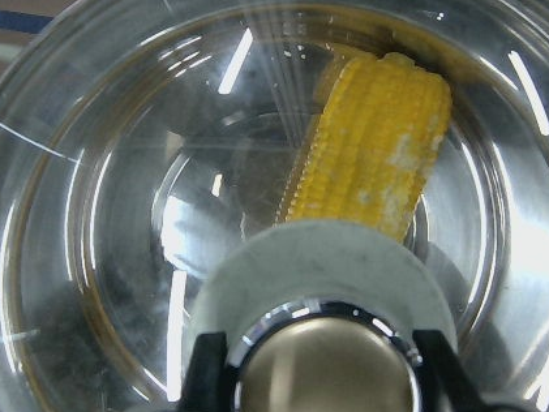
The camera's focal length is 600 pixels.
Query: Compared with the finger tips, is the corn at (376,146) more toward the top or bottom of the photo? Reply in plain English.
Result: The corn at (376,146) is nearer the top of the photo than the finger tips.
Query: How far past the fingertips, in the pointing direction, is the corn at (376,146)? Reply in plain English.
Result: The forward distance from the fingertips along the tool axis to the corn at (376,146) is 8.6 cm.
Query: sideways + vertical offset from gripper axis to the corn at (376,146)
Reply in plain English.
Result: The sideways and vertical offset from the gripper's axis to the corn at (376,146) is 2.8 cm to the right and 5.1 cm up.
